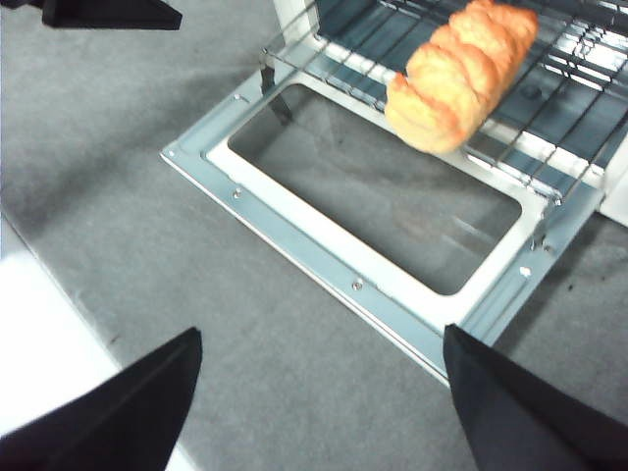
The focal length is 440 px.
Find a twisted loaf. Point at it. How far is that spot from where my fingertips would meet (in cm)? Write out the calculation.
Where the fingertips would meet: at (325, 340), depth ≈ 12.3 cm
Twisted loaf: at (461, 68), depth ≈ 25.2 cm
Ahead = object depth - fingertip depth = 25.2 - 12.3 = 12.9 cm
Right of the fingertips ≈ 7.8 cm
Down from the fingertips ≈ -12.4 cm
Distance = √(ahead² + right² + down²) = √(12.9² + 7.8² + (-12.4)²) = 19.5 cm
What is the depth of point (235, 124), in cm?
37.7
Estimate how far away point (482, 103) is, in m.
0.254
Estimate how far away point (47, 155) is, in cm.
44.2
